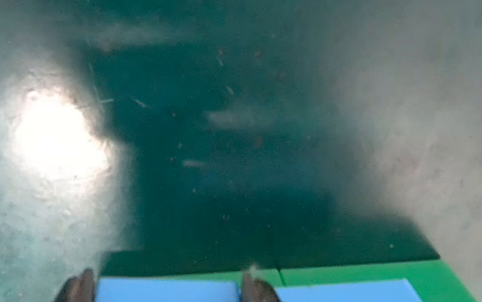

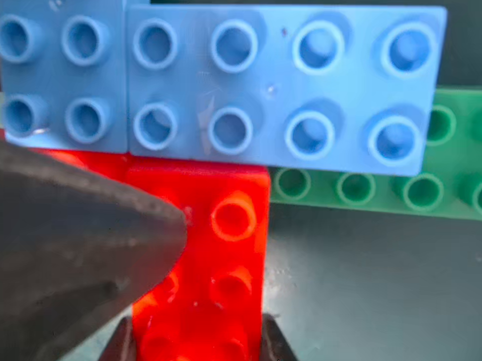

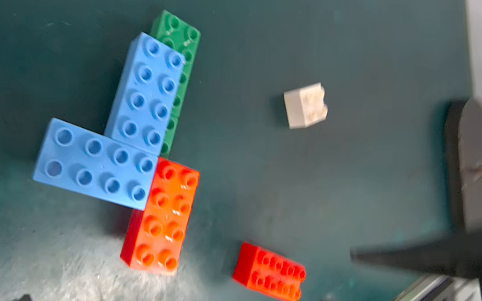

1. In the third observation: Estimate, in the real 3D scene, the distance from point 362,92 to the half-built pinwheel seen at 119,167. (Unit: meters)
0.324
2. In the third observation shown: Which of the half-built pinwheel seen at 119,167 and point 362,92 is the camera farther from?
point 362,92
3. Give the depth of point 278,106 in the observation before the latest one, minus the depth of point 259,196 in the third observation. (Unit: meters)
-0.206
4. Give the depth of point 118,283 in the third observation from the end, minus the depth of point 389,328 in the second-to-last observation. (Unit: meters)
-0.048
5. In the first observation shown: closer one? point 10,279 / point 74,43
point 74,43
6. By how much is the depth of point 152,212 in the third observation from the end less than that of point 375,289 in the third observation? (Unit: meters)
0.272
